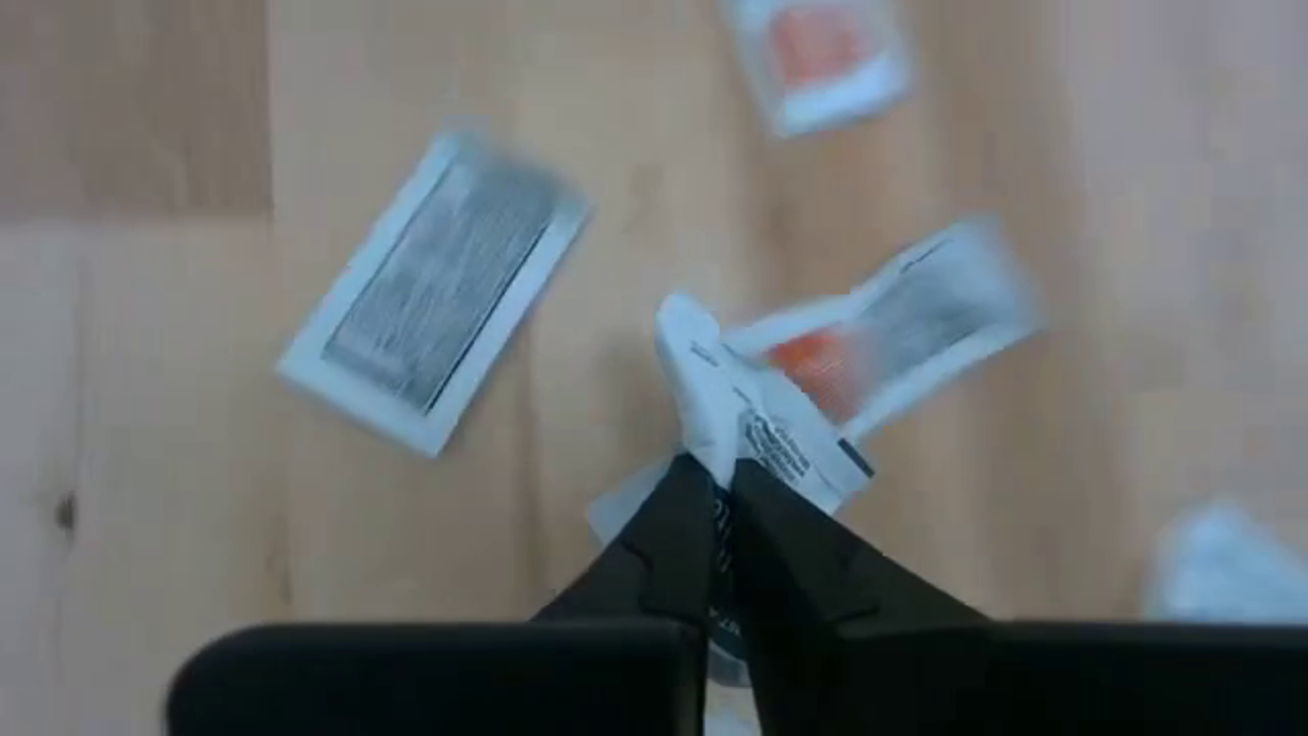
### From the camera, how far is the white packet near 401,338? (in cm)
About 12.2 cm from the camera.

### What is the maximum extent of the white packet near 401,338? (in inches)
Maybe 2.3 in.

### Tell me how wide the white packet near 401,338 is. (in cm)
3.2 cm

